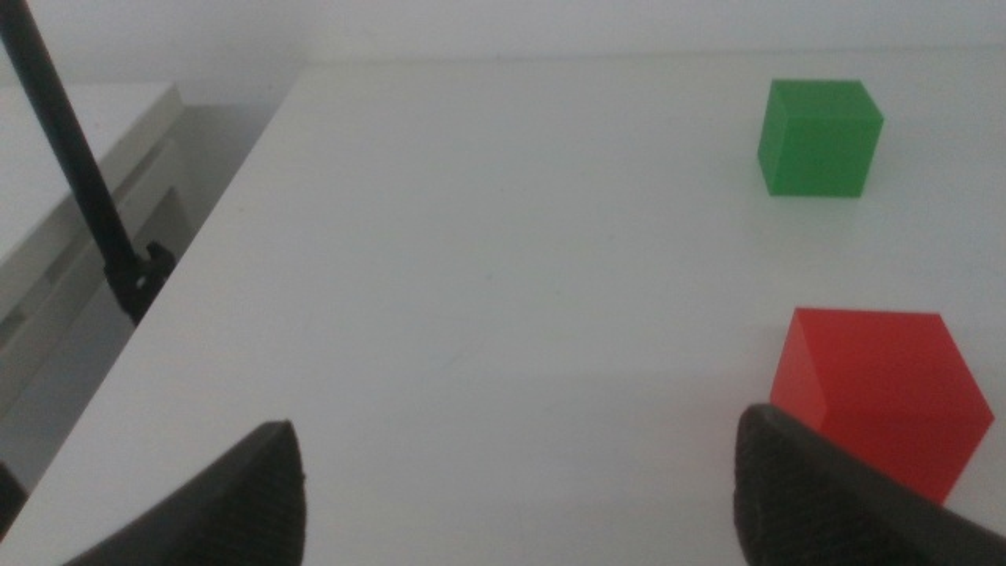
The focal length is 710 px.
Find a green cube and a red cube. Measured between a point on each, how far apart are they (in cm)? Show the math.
Green cube: at (818, 135), depth ≈ 38.9 cm
Red cube: at (881, 398), depth ≈ 22.2 cm
Difference across the image ≈ 12.8 cm
Depth difference = 38.9 - 22.2 = 16.7 cm
Total distance = √(difference across the image² + depth difference²) = √(12.8² + 16.7²) = 21.0 cm
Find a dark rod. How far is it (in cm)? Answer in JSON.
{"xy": [79, 175], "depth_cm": 36.3}
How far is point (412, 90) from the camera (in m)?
0.567
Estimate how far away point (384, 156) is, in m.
0.480
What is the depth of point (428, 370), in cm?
31.8
